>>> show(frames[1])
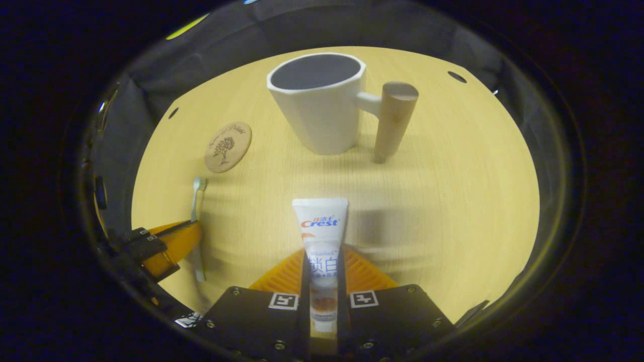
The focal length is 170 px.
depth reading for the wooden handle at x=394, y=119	8.6 centimeters.
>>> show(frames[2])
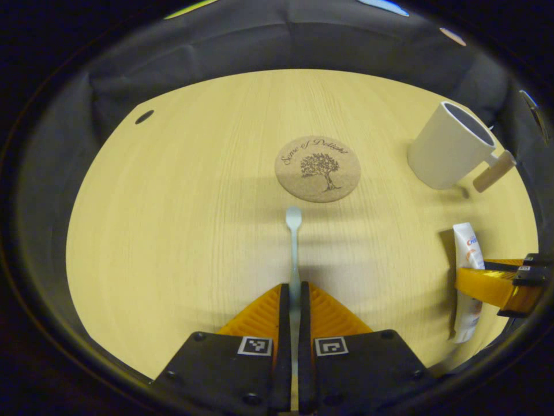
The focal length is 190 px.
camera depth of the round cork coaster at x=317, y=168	19.0 centimeters.
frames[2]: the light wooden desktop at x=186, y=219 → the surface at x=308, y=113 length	22.8 centimeters.
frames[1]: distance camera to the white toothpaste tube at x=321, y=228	13.8 centimeters.
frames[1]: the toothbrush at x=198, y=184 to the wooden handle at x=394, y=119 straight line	24.0 centimeters.
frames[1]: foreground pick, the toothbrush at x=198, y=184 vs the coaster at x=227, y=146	The toothbrush.
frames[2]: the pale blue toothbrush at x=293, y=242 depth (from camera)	16.1 centimeters.
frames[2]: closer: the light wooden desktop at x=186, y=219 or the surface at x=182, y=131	The light wooden desktop at x=186, y=219.
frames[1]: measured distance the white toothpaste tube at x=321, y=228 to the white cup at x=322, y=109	10.9 centimeters.
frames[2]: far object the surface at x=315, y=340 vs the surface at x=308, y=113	The surface at x=308, y=113.
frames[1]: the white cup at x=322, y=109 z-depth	10.2 centimeters.
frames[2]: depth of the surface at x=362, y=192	17.9 centimeters.
